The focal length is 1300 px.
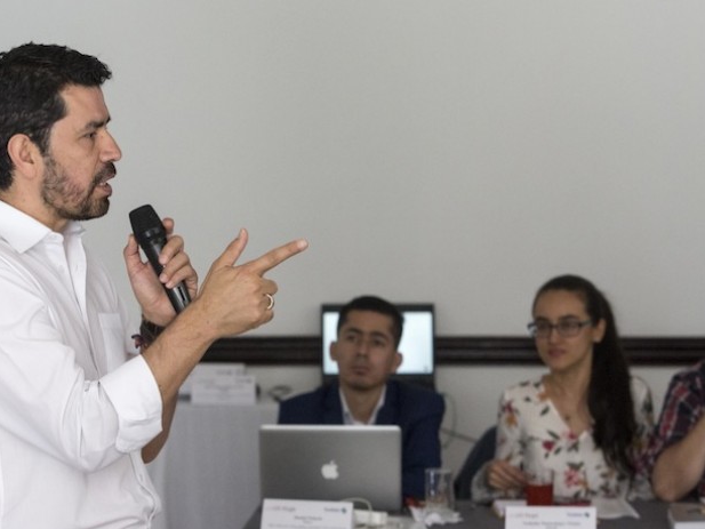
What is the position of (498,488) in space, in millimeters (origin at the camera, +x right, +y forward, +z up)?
(399, 3542, -611)

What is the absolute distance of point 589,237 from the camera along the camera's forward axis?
16.7 ft

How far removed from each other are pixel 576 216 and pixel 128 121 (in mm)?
1823

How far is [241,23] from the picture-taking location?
17.0ft

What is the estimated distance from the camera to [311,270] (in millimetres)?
5182

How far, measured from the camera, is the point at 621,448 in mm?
3706

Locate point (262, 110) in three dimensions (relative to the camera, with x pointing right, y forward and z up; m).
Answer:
(-0.36, 5.19, 0.61)

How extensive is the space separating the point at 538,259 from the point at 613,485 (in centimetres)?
154

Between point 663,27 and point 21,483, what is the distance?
384 centimetres

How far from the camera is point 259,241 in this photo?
518 centimetres

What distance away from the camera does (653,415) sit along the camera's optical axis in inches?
154

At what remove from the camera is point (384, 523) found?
3115 mm

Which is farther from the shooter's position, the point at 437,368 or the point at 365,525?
the point at 437,368

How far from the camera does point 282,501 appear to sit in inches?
119

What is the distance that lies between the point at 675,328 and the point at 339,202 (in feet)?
4.63

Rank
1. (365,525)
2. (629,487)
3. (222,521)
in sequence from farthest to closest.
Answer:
(222,521), (629,487), (365,525)

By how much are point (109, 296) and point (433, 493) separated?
4.34 feet

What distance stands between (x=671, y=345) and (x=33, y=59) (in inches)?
141

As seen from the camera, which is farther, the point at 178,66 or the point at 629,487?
the point at 178,66

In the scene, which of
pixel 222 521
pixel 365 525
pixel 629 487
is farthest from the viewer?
pixel 222 521

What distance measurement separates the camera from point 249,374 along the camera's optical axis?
5168 millimetres

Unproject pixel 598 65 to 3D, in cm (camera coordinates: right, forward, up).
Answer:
(96, 508, 78)
